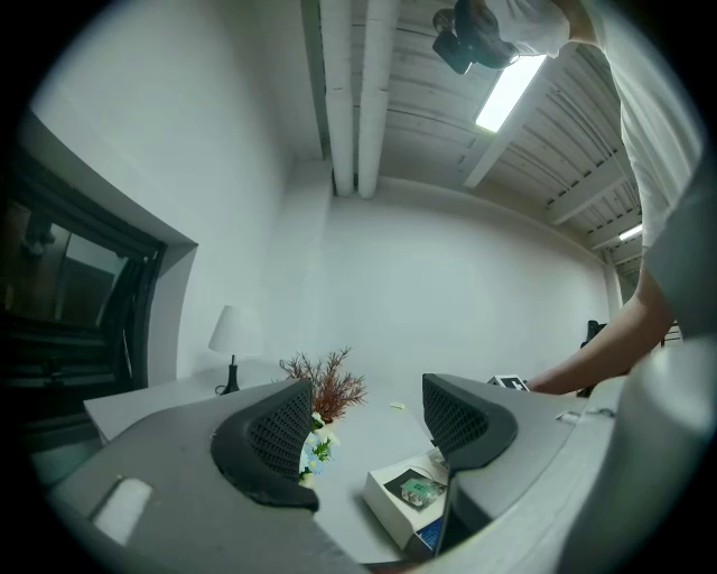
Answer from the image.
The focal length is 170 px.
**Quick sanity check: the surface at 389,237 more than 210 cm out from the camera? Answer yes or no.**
no

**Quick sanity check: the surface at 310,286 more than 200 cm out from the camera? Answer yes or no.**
no

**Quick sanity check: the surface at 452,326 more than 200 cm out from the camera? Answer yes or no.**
no

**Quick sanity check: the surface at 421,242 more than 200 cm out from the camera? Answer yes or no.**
no

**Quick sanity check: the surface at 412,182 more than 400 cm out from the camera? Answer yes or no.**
no

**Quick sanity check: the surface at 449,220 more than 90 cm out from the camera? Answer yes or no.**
yes

